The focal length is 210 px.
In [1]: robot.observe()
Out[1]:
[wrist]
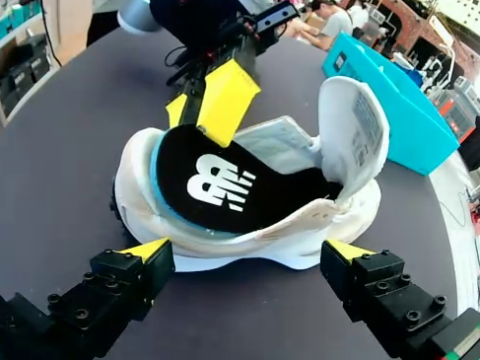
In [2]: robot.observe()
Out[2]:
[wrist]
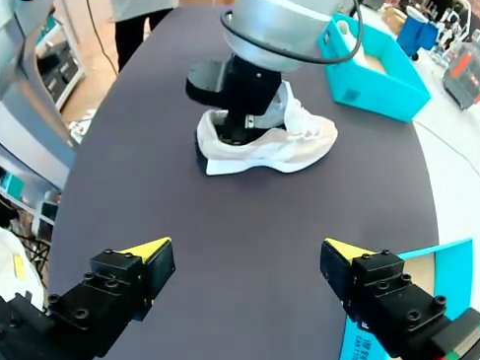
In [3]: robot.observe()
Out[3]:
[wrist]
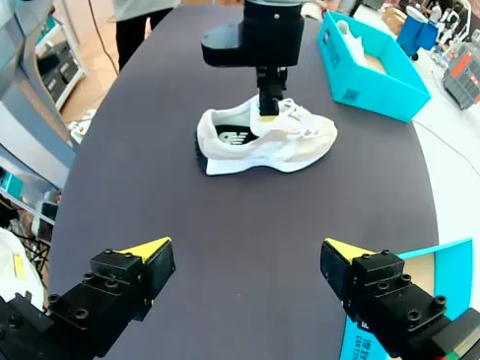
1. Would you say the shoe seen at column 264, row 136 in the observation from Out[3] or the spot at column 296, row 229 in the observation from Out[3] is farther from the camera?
the spot at column 296, row 229 in the observation from Out[3]
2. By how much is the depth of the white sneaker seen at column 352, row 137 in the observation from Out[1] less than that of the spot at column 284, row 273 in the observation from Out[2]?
220 mm
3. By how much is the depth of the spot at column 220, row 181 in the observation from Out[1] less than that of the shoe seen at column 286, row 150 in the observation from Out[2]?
237 mm
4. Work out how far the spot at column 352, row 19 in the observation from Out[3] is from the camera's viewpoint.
507 mm
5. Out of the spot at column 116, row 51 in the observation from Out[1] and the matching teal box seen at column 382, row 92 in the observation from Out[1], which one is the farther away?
the spot at column 116, row 51 in the observation from Out[1]
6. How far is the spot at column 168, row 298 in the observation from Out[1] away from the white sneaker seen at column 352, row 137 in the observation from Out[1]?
197 mm
